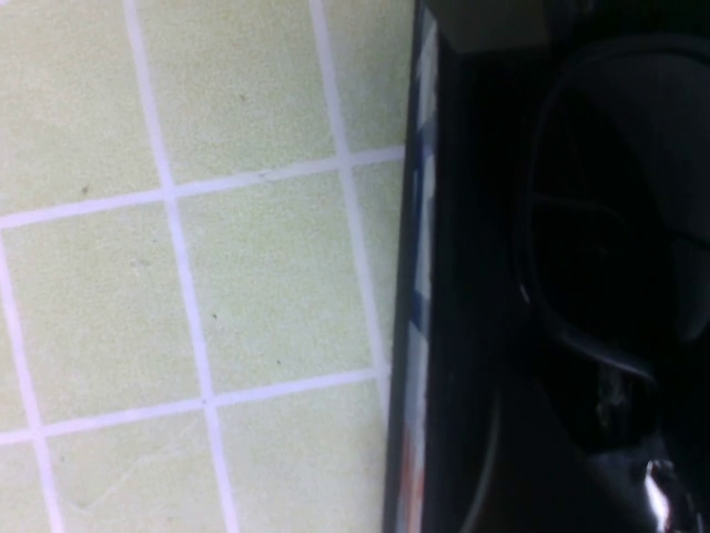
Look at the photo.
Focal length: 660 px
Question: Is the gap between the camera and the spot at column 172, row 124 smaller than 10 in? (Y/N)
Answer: Y

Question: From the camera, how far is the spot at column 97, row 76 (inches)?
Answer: 5.8

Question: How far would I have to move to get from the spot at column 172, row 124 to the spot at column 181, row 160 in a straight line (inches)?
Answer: 0.3

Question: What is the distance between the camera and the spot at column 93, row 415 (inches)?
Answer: 6.0

